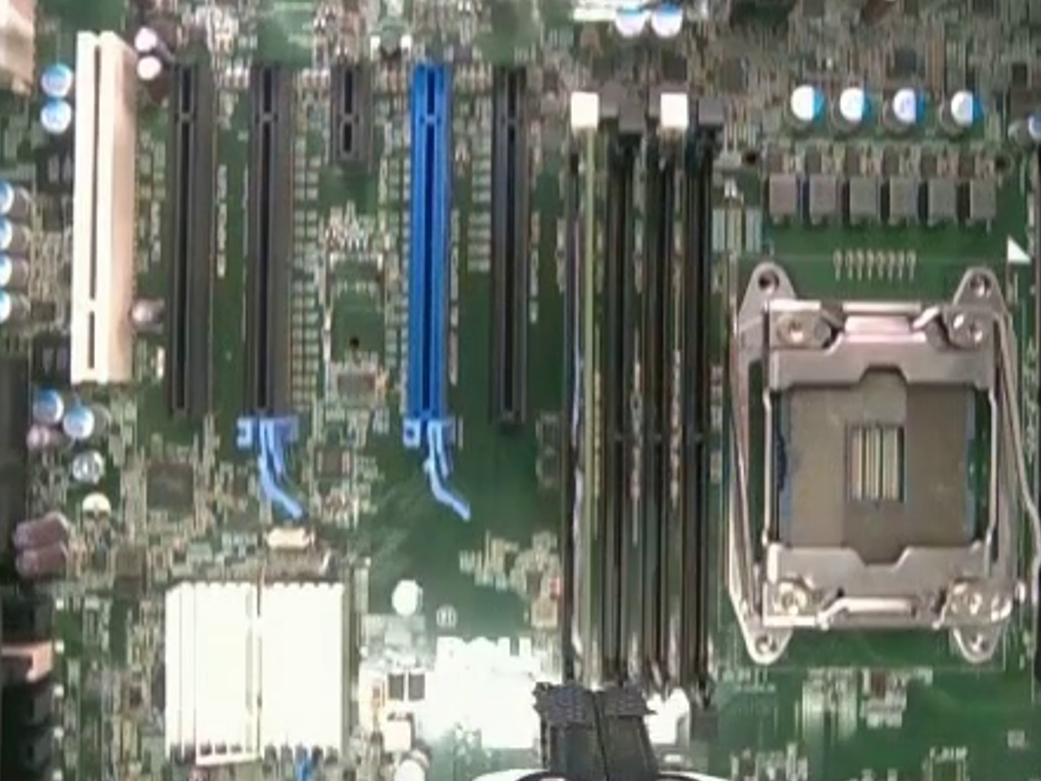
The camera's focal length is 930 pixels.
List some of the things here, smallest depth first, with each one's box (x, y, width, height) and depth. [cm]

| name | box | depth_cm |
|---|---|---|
| white PCI slot | [71, 33, 66, 352] | 22.7 |
| blue PCIe slot | [401, 61, 69, 460] | 23.0 |
| cylindrical capacitor | [31, 389, 35, 38] | 23.3 |
| black PCIe slot | [165, 61, 52, 357] | 23.7 |
| cylindrical capacitor | [788, 83, 36, 47] | 23.7 |
| cylindrical capacitor | [833, 87, 36, 45] | 23.8 |
| cylindrical capacitor | [939, 90, 41, 44] | 23.8 |
| cylindrical capacitor | [883, 87, 38, 45] | 23.8 |
| black PCIe slot | [243, 64, 52, 351] | 23.9 |
| black PCIe slot | [491, 66, 40, 361] | 24.1 |

